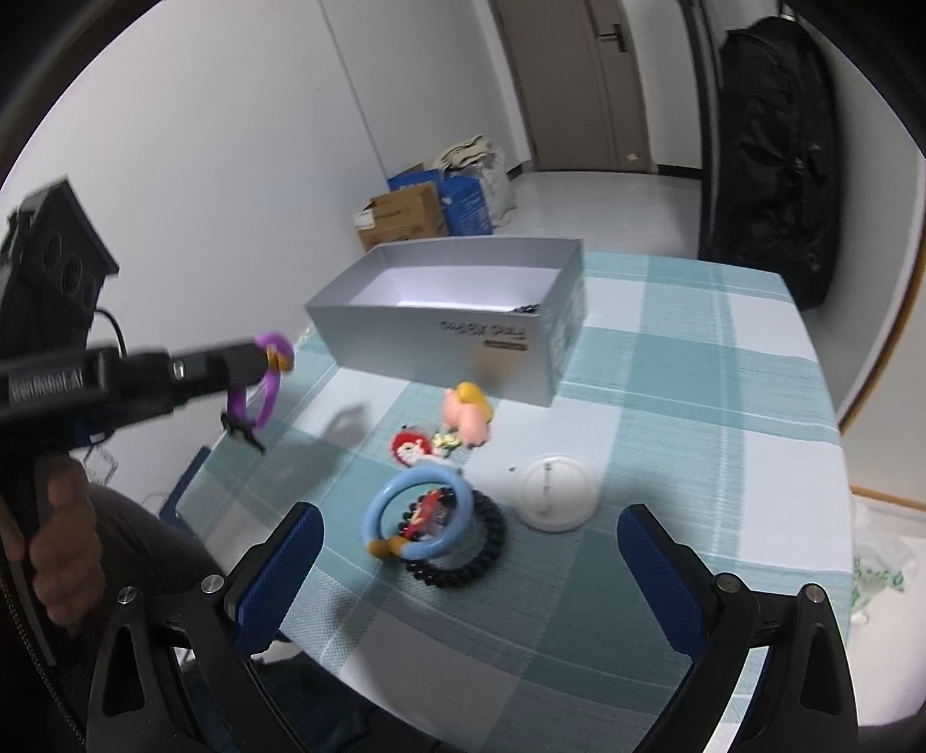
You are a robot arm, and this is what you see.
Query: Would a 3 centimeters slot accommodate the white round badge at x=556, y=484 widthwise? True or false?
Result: False
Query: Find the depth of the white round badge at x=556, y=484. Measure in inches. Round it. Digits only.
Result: 6
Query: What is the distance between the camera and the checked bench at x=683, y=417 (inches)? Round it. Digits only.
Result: 7
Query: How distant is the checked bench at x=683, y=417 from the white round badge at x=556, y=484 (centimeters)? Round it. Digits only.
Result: 8
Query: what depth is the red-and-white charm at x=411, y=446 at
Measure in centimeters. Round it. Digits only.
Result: 18
